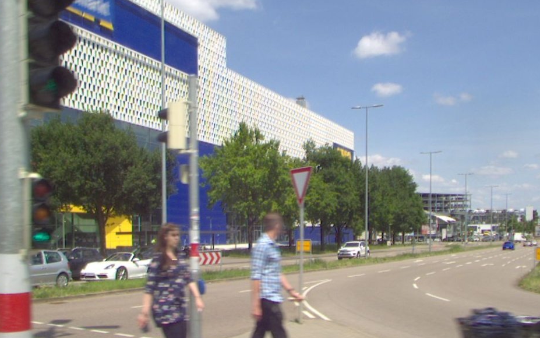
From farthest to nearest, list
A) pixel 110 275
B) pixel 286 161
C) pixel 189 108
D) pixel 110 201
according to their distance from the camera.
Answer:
pixel 286 161
pixel 110 201
pixel 110 275
pixel 189 108

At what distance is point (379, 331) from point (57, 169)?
31.2 metres

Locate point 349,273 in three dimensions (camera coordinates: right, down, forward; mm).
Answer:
(4756, 5991, 33866)

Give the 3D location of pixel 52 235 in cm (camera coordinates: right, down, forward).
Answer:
(-142, 41, 363)

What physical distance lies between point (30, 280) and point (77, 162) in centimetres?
3565

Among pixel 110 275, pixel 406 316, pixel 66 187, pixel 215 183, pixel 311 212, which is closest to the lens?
pixel 406 316

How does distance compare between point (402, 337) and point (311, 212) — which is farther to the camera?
point (311, 212)

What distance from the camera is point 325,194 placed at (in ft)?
245

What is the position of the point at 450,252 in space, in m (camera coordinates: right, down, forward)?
(24.36, 10.98, 78.35)

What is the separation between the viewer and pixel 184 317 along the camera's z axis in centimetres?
598

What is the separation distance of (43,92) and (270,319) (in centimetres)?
345

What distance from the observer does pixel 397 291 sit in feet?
73.9

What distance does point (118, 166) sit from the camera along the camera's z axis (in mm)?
39468

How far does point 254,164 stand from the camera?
70.1m

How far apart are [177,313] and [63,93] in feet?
9.36

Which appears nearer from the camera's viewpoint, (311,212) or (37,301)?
(37,301)

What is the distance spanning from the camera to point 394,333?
10.7 metres

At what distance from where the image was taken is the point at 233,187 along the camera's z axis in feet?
207

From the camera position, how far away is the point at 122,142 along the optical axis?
40.2 meters

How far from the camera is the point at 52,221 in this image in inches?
146

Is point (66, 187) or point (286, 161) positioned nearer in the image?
point (66, 187)

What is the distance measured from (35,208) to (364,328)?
8.97m

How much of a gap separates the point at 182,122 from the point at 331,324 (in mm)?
5875
